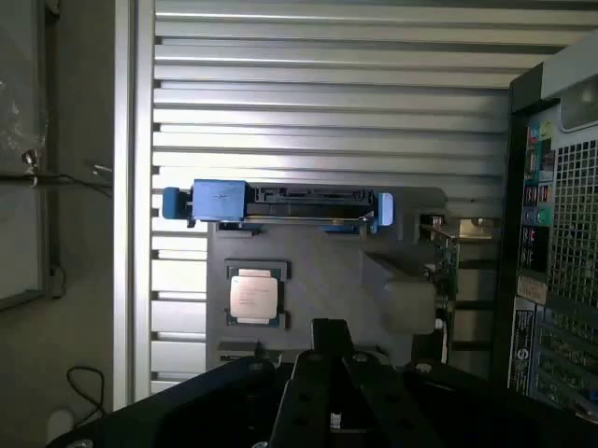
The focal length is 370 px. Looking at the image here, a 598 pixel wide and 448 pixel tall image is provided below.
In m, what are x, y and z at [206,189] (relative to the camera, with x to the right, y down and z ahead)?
(-0.046, -0.020, 0.184)

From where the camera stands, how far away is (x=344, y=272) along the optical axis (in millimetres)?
338

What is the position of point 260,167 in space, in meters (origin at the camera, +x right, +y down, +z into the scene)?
(-0.036, -0.057, 0.346)

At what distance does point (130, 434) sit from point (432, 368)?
79 mm

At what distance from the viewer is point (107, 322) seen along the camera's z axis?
123.3 cm

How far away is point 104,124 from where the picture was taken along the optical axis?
1207 mm

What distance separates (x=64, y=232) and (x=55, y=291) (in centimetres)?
19.7

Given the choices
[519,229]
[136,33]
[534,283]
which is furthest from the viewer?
[136,33]

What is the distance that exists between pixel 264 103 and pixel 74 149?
44.85 inches

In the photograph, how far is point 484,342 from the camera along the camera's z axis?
348 mm

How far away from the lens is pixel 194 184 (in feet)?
0.605

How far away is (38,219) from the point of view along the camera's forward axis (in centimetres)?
110.4

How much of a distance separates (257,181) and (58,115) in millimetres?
1201

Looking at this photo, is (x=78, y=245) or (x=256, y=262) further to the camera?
(x=78, y=245)

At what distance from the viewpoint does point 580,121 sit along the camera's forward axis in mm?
254

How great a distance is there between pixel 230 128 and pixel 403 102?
162 mm

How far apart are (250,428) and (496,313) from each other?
300mm

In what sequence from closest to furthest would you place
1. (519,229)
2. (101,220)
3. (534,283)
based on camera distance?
(534,283)
(519,229)
(101,220)

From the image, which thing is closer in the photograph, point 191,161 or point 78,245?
point 191,161

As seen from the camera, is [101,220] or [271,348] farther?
[101,220]

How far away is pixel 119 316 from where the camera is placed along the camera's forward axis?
354mm

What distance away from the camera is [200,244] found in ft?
1.146

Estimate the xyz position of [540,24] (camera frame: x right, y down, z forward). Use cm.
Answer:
(22.0, -18.5, 33.0)
